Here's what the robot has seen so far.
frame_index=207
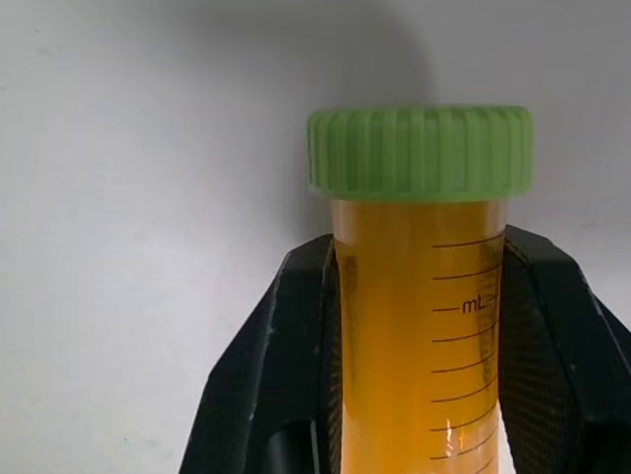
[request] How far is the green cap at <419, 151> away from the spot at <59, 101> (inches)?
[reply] Around 3.0 in.
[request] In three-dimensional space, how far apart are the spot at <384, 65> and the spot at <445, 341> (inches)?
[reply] Around 2.0 in.
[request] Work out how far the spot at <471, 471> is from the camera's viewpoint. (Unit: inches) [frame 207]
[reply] Around 3.6 in.
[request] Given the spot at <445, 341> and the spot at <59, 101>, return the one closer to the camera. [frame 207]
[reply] The spot at <445, 341>.
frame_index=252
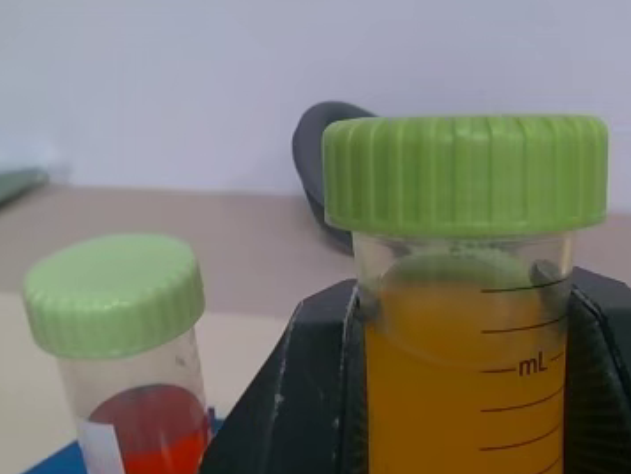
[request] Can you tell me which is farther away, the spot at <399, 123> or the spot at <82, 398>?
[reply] The spot at <82, 398>.
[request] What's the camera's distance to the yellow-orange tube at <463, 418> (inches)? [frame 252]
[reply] Around 3.0 in.
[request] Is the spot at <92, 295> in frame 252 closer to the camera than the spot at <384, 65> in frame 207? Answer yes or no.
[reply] No.
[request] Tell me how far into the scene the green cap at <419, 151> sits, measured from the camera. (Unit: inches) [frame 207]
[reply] Around 2.9 in.
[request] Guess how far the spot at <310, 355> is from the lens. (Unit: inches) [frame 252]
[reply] Around 2.8 in.
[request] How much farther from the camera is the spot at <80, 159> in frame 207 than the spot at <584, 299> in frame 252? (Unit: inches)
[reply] 1.4 in.
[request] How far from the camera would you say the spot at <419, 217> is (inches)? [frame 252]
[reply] Around 2.9 in.
